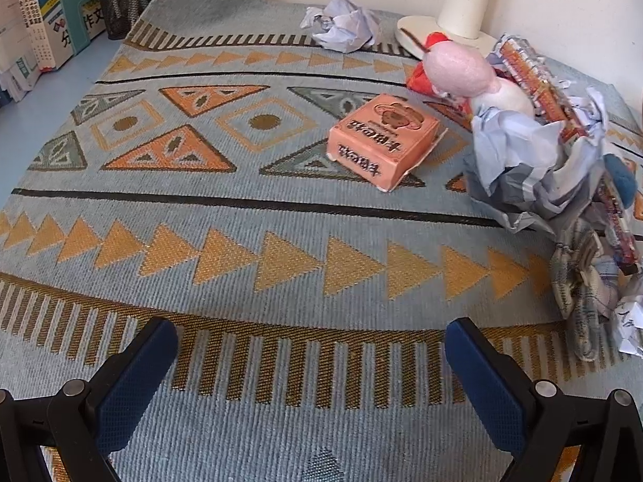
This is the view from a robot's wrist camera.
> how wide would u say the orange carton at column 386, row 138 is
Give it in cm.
4.6 centimetres
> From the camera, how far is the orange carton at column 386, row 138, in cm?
15.2 centimetres
